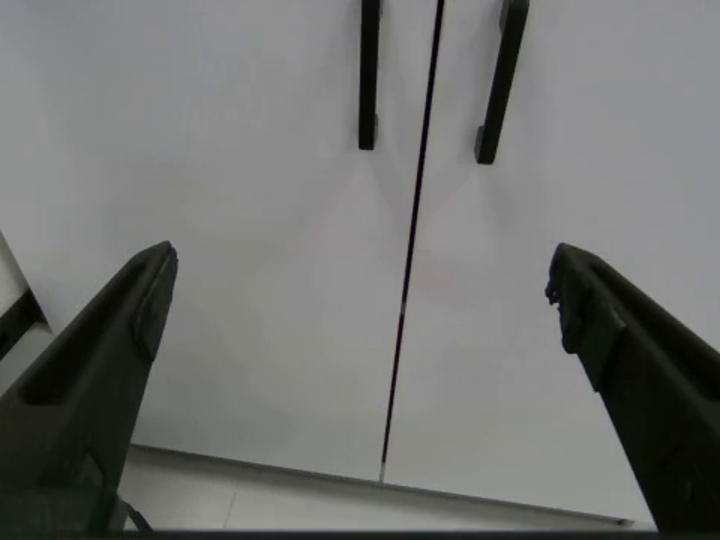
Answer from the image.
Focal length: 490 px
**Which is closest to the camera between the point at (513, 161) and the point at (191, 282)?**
The point at (513, 161)

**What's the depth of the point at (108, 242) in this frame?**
44 centimeters

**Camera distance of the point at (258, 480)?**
73 centimeters

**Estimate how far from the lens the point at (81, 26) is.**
32 centimeters

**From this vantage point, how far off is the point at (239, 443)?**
63 centimeters

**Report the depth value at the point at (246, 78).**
33 centimeters

